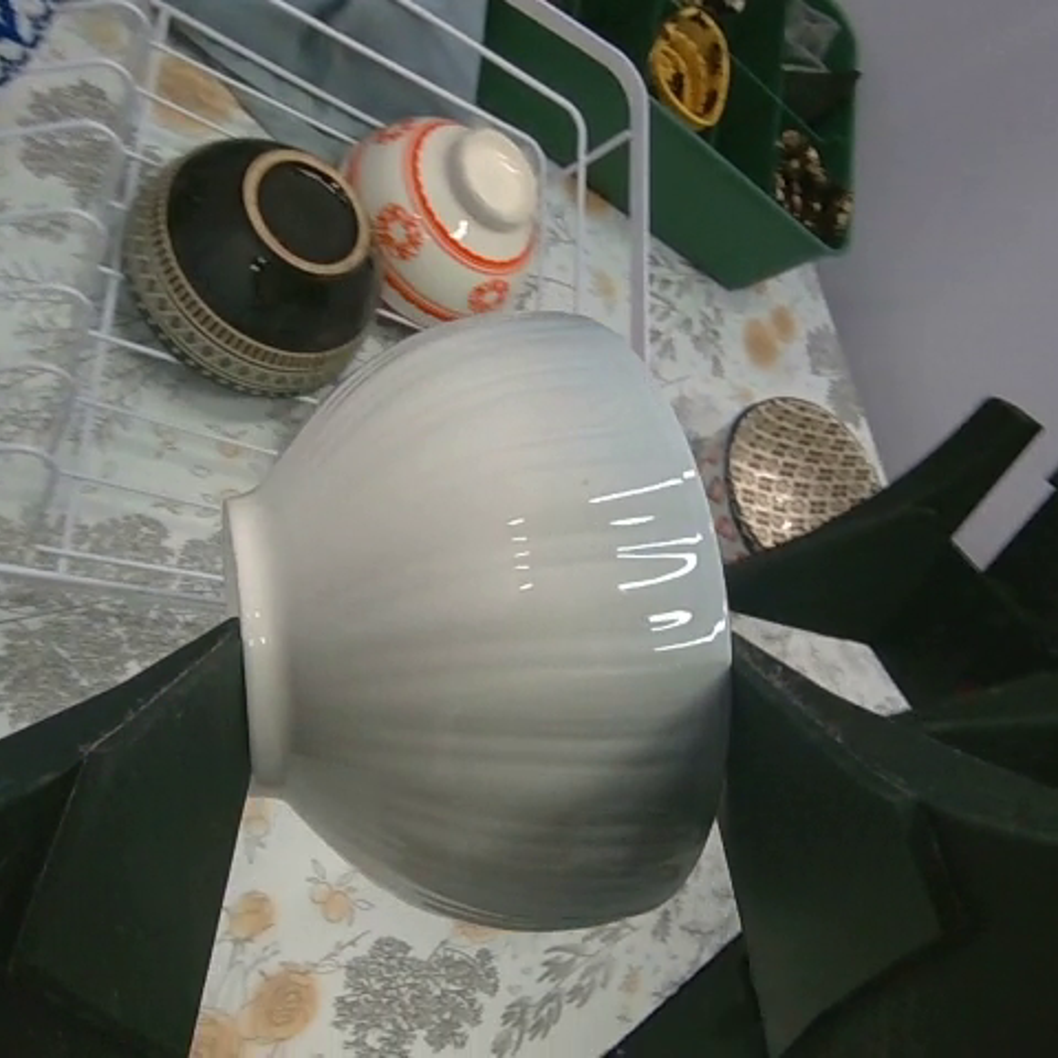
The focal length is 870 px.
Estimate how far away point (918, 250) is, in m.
0.685
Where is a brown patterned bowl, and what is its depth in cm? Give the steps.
Pixel: (250, 258)
Endpoints: (136, 204), (369, 321)
Span in the image = sqrt((369 - 136)^2 + (321 - 204)^2) = 261 px
Real span ≈ 10.1 cm
Distance = focal length * real span / span in the image = 870 * 10.1 / 261 = 33.7 cm
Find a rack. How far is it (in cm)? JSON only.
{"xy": [20, 428], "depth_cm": 34.1}
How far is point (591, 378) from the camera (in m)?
0.131
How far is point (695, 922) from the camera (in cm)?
49.5
